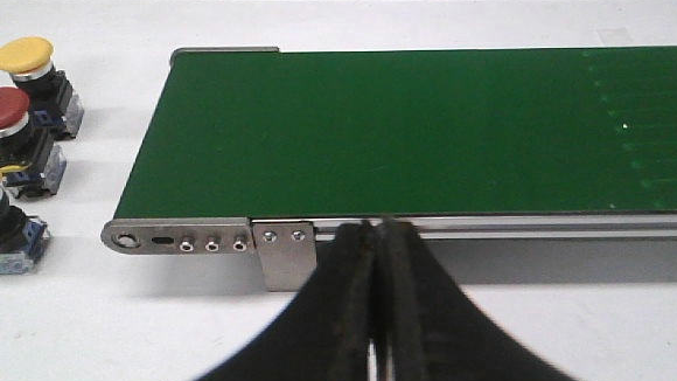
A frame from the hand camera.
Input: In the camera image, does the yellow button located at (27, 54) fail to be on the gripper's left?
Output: no
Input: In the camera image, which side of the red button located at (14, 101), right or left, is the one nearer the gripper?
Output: right
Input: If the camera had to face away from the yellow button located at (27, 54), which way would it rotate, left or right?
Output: right
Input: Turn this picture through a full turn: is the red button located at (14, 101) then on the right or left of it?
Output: left
